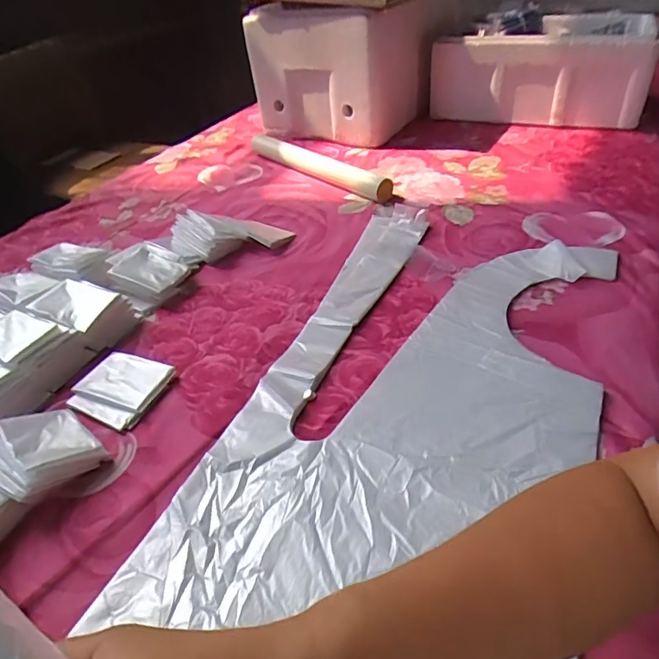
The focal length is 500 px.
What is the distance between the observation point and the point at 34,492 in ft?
1.31

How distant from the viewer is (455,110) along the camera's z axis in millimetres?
1035

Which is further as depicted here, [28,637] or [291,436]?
[291,436]

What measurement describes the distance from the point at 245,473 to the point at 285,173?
62.5 cm

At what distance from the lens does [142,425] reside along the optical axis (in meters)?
0.48

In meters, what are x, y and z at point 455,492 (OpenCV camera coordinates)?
(0.100, 0.128, 0.394)

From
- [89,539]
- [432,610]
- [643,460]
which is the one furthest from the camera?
[89,539]

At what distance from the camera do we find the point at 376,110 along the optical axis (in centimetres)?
105.5

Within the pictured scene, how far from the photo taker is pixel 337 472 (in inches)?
16.43

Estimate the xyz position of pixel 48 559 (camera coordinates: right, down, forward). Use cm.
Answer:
(-21.4, 17.5, 38.1)

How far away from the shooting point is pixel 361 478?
411 millimetres

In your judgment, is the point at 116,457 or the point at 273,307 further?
the point at 273,307

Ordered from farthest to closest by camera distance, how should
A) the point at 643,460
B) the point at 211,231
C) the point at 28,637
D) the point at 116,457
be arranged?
1. the point at 211,231
2. the point at 116,457
3. the point at 643,460
4. the point at 28,637

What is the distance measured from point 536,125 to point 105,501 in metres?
0.99

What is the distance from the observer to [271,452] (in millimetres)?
437

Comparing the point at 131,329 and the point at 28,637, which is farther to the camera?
the point at 131,329

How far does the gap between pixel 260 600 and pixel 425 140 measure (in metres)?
0.85

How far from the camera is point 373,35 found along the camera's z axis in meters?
0.87

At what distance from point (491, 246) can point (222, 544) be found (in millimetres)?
500

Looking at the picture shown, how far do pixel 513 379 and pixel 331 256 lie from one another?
309 millimetres

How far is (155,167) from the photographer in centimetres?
97.3

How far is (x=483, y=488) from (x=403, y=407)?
102 millimetres

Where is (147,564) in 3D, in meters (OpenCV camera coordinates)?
(-0.134, 0.173, 0.368)
